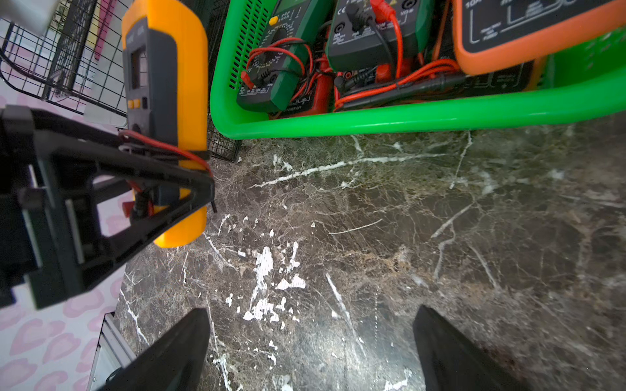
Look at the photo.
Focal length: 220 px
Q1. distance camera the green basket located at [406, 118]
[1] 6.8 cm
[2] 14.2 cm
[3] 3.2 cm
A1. [2] 14.2 cm

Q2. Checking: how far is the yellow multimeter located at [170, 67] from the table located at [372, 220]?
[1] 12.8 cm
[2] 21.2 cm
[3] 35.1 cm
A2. [2] 21.2 cm

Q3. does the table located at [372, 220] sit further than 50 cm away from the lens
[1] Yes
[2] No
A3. [2] No

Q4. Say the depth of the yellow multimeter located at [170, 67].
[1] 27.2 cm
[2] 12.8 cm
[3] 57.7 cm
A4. [2] 12.8 cm

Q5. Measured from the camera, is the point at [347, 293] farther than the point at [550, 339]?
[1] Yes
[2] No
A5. [1] Yes

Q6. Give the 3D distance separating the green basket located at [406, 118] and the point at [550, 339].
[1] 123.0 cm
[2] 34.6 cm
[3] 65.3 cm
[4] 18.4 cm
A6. [4] 18.4 cm

